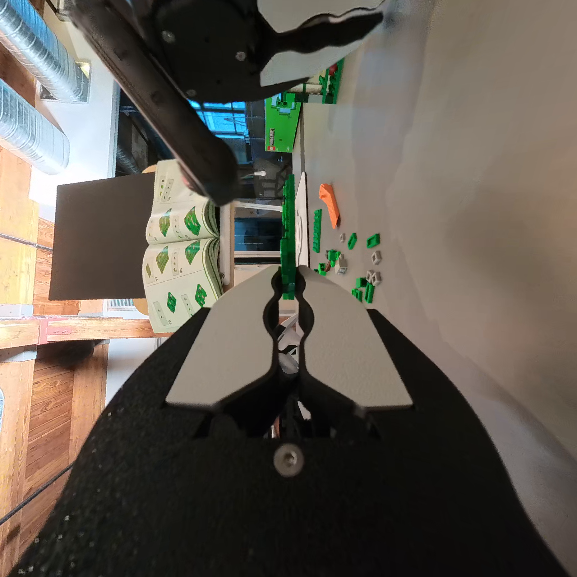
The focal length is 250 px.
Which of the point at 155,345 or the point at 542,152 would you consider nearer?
the point at 542,152

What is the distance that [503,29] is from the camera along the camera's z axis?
8.9 centimetres

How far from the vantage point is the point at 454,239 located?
0.11 meters

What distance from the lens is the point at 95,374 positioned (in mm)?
3498

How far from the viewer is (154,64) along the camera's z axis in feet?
0.43

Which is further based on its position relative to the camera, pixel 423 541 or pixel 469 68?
pixel 469 68

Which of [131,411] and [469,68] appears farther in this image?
[469,68]

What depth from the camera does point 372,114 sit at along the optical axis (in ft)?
0.64

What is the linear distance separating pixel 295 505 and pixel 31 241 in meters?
3.62

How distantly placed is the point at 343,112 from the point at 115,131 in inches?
138.08

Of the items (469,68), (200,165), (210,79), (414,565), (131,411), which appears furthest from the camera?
(210,79)

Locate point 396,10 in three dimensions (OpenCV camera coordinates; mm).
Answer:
(69, -177, 157)

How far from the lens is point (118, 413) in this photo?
0.201 ft

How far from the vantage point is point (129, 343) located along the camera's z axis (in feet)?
12.06

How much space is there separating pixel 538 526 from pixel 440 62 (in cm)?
18.8

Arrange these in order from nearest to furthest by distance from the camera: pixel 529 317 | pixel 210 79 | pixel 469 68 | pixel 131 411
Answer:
1. pixel 131 411
2. pixel 529 317
3. pixel 469 68
4. pixel 210 79

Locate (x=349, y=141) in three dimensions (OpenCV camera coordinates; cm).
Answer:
(6.0, -14.5, 24.5)

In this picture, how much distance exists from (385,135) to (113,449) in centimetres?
21.3

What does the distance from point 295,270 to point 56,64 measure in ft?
12.19

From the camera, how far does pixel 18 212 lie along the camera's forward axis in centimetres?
246.7

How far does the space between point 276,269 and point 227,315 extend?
1.50 inches

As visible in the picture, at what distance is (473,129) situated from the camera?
4.02 inches

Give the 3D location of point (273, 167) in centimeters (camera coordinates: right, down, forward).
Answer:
(-26.5, -209.9, 427.2)
